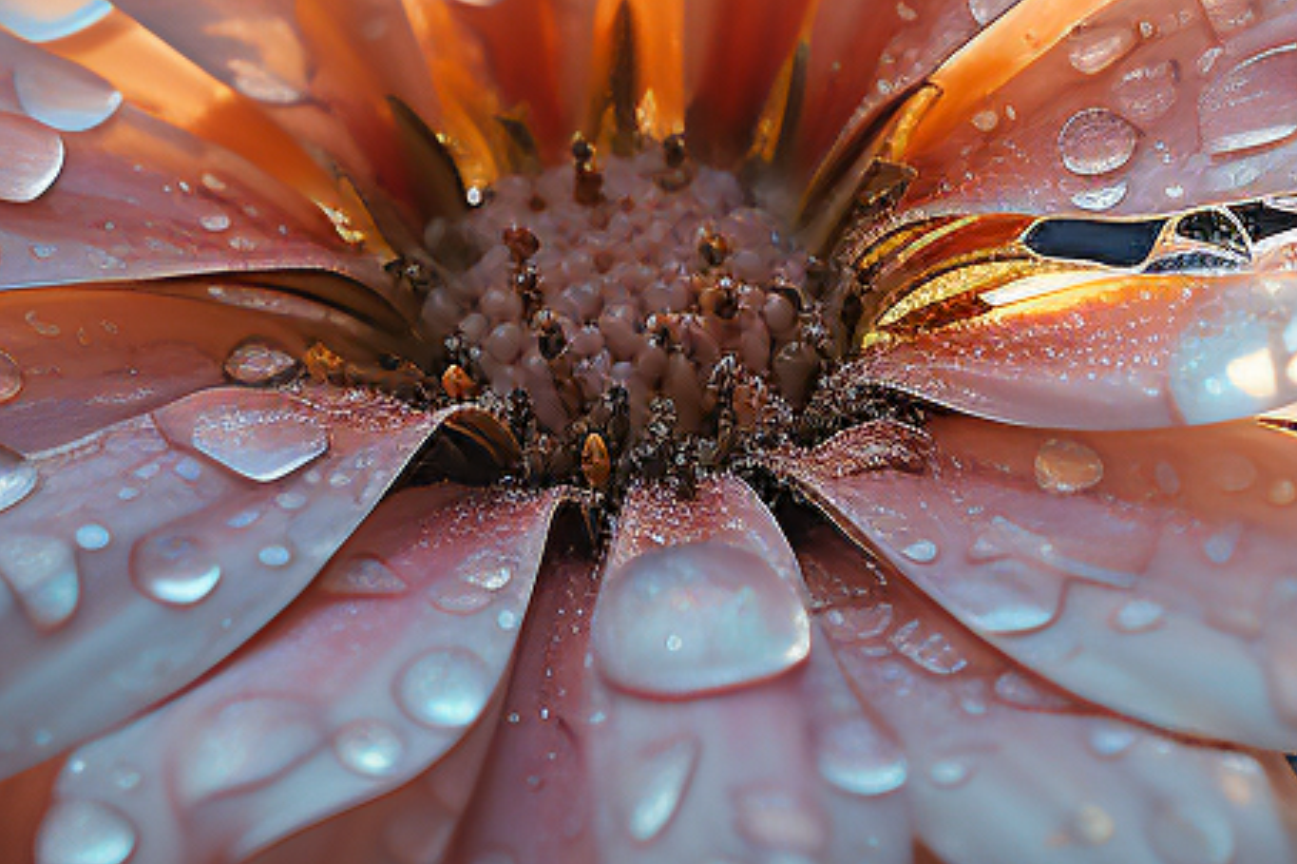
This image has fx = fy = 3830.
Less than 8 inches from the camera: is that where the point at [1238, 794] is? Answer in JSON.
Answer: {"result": true}
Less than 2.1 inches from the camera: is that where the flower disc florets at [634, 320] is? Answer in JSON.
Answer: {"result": false}
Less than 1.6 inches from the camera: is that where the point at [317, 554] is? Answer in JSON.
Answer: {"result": false}
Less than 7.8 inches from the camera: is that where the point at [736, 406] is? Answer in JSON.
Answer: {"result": true}
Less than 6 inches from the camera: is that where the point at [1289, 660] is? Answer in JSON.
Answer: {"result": true}
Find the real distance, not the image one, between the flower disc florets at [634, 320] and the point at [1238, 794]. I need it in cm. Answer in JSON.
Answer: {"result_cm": 3.7}
